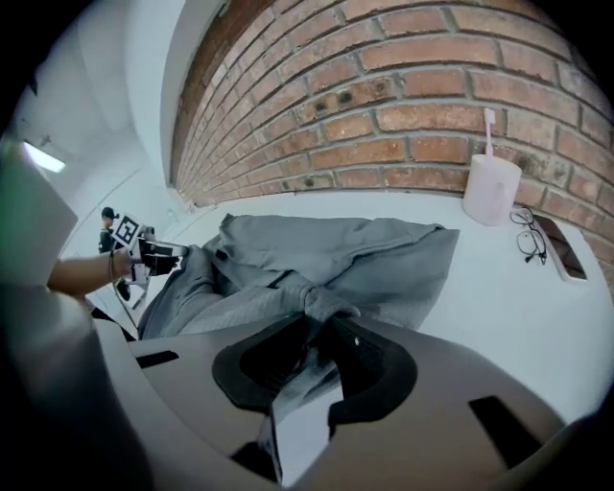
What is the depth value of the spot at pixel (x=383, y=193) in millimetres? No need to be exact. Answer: 302 mm
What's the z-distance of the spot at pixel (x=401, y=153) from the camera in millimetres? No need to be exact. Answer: 232 mm
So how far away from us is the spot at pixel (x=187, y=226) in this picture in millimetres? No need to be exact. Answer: 931 mm
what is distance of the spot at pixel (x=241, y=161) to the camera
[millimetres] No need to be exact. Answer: 521 mm
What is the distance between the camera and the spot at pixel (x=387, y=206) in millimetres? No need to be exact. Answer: 263 mm
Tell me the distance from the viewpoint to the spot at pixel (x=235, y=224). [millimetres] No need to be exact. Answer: 333 mm
